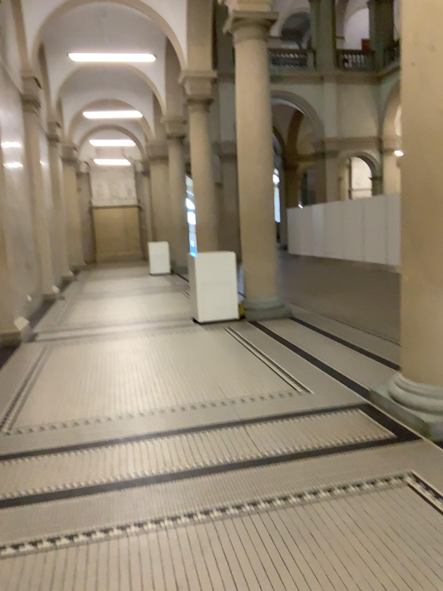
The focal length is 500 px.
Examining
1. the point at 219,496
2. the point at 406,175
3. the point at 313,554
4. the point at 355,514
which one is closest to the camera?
the point at 313,554

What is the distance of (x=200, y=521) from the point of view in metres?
2.35

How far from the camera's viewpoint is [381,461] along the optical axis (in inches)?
111

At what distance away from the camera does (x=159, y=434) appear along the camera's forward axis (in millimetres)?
3391

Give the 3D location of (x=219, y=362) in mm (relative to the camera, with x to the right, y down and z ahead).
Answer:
(-32, 676, 4875)

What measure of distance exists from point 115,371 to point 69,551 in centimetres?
264

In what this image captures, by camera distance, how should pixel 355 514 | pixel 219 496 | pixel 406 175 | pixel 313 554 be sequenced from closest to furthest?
pixel 313 554, pixel 355 514, pixel 219 496, pixel 406 175

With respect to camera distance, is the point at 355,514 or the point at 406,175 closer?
the point at 355,514

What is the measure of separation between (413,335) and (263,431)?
1.18 m

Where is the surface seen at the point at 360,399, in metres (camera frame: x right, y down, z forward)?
(1.05, 0.81, 3.78)

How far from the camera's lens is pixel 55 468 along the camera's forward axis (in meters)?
2.97

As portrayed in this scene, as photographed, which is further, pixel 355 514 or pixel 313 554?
pixel 355 514

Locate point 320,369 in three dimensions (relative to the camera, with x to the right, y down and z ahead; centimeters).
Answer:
(89, 68, 448)

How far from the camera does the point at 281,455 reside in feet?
9.73

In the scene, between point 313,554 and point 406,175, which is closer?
point 313,554

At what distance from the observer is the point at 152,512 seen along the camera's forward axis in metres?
2.45

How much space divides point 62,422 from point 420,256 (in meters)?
2.79

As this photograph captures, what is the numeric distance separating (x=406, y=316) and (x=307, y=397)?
1057mm

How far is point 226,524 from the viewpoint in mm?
2312

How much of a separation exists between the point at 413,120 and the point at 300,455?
2184 mm

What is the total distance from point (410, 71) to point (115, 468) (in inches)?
121

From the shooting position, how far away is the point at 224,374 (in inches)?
179

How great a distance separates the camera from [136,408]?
3.92 meters
